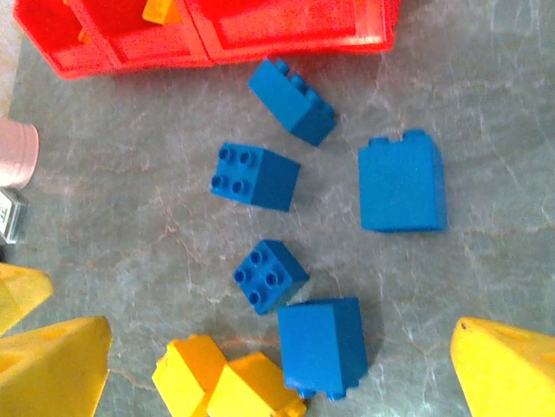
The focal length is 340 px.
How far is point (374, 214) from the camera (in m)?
0.15
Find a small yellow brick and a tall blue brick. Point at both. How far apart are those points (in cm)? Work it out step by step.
Small yellow brick: pixel (251, 390), depth ~ 17.4 cm
Tall blue brick: pixel (253, 175), depth ~ 18.2 cm
Offset across the image ~ 11.1 cm
Depth offset = 18.2 - 17.4 = 0.8 cm
Distance = sqrt(offset across the image**2 + depth offset**2) = sqrt(11.1**2 + 0.8**2) = 11.1 cm
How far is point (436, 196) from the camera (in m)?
0.14
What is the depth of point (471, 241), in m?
0.15
